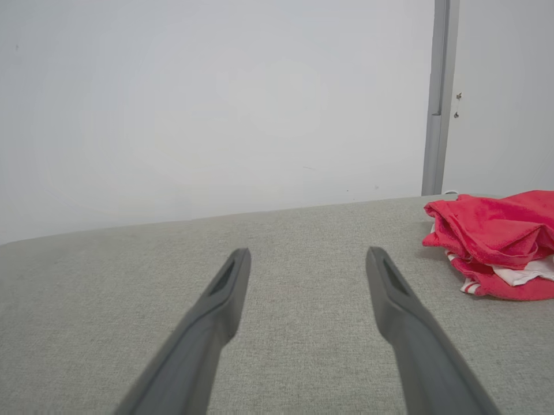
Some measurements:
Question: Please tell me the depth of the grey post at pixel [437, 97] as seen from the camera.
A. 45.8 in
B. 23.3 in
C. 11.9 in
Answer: B

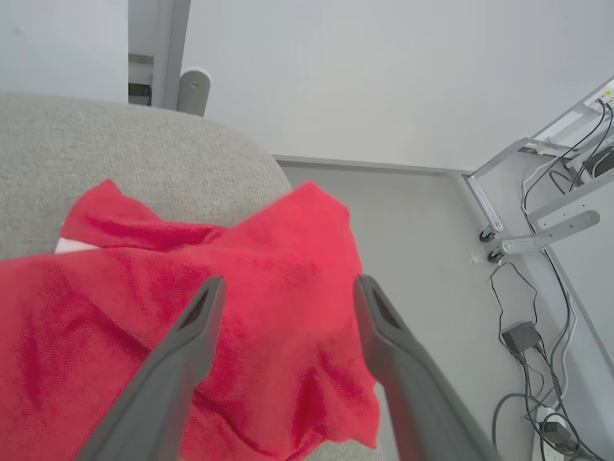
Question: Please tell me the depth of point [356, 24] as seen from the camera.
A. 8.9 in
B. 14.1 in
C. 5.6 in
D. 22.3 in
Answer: D

